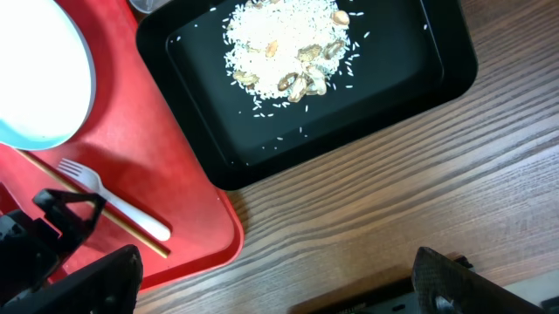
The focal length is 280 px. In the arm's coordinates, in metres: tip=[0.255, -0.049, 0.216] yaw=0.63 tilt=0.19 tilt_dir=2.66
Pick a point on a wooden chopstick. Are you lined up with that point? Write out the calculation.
Wooden chopstick: pixel (162, 251)
Where the gripper would land: (295, 135)
Gap right in the image: about -0.170 m
Gap up in the image: about -0.161 m
Image right, in the arm's axes = (cos(yaw), sin(yaw)) = (cos(0.63), sin(0.63)) = (0.808, 0.589)
Image up, in the arm's axes = (-sin(yaw), cos(yaw)) = (-0.589, 0.808)
Move = gap right * image right + gap up * image up = -0.170 * (0.808, 0.589) + (-0.161) * (-0.589, 0.808) = (-0.043, -0.230) m
Target = tip + move = (0.255, -0.049) + (-0.043, -0.230) = (0.212, -0.279) m
Distance to move = sqrt((-0.043)^2 + (-0.230)^2) = 0.234 m
Lined up (within 0.02 m)? 0.234 >= 0.02, so no
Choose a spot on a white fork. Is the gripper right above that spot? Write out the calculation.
White fork: pixel (82, 174)
Where the gripper would land: (295, 135)
Gap right in the image: about -0.262 m
Gap up in the image: about -0.056 m
Image right, in the arm's axes = (cos(yaw), sin(yaw)) = (cos(0.63), sin(0.63)) = (0.808, 0.589)
Image up, in the arm's axes = (-sin(yaw), cos(yaw)) = (-0.589, 0.808)
Move = gap right * image right + gap up * image up = -0.262 * (0.808, 0.589) + (-0.056) * (-0.589, 0.808) = (-0.179, -0.200) m
Target = tip + move = (0.255, -0.049) + (-0.179, -0.200) = (0.076, -0.249) m
Distance to move = sqrt((-0.179)^2 + (-0.200)^2) = 0.268 m
Lined up (within 0.02 m)? 0.268 >= 0.02, so no
